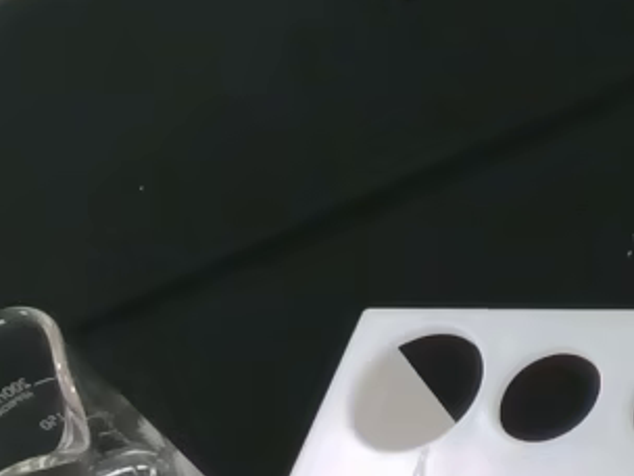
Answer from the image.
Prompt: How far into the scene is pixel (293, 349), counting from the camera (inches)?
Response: Roughly 17.0 in.

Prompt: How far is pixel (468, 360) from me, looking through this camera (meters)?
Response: 0.276 m or so.

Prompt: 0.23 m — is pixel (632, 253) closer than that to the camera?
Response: No.

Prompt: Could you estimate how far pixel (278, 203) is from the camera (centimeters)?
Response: 49.2 cm or so.

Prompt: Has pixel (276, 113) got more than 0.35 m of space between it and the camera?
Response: Yes.

